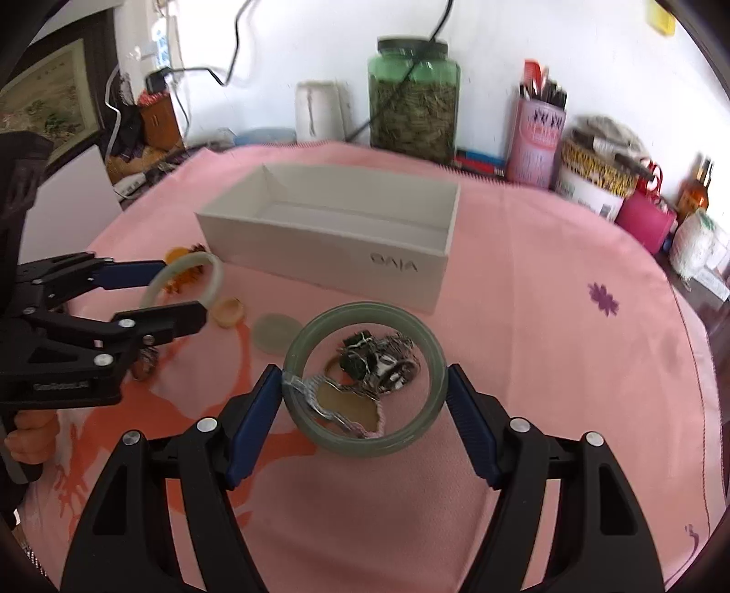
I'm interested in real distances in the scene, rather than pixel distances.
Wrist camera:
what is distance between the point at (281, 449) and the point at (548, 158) 37.3 cm
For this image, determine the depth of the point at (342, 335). 16.3 cm
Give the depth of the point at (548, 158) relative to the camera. 24.6 cm
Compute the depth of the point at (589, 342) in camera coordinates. 14.5 cm
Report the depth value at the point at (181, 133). 51.3 cm
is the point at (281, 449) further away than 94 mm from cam yes
